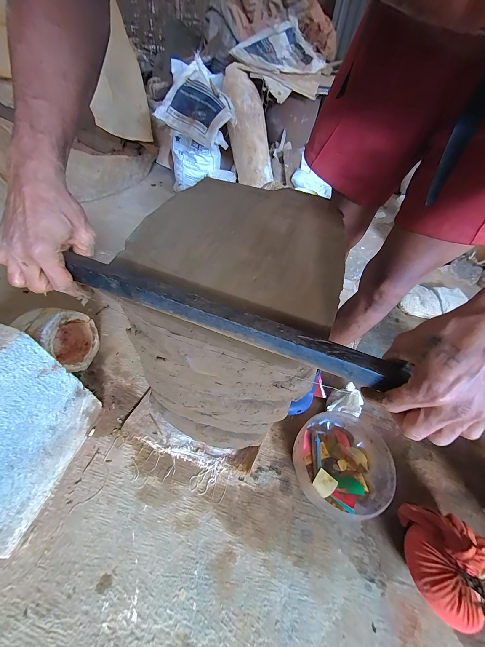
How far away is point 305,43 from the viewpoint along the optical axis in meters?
1.621

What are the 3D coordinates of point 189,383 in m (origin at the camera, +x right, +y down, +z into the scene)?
(-0.091, 0.102, 0.421)

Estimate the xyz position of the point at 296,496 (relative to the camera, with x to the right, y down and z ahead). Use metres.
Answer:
(0.146, 0.468, 0.668)

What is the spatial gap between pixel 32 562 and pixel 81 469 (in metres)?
0.186

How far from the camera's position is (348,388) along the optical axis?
81.0 cm

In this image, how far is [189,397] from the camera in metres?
0.497

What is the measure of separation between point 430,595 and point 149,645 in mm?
585

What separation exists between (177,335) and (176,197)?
0.306 m

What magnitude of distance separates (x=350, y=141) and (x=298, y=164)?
4.892ft

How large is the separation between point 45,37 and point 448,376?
0.503 m

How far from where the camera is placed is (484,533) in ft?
2.093

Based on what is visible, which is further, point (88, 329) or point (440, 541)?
point (88, 329)

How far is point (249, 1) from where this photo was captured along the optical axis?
1547 mm

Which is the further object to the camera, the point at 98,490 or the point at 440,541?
the point at 98,490

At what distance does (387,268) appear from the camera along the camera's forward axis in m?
0.480

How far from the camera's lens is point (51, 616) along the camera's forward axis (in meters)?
0.514

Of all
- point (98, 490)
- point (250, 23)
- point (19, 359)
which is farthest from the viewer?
point (250, 23)

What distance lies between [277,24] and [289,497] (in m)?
2.594

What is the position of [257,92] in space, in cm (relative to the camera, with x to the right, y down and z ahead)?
(9.0, -143.1, 153.4)

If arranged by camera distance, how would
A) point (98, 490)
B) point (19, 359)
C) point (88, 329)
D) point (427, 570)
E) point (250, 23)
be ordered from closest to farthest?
point (19, 359) → point (427, 570) → point (98, 490) → point (88, 329) → point (250, 23)

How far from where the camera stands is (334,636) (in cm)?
51.5

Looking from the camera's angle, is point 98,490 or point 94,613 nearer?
point 94,613

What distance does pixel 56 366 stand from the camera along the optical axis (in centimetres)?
57.4
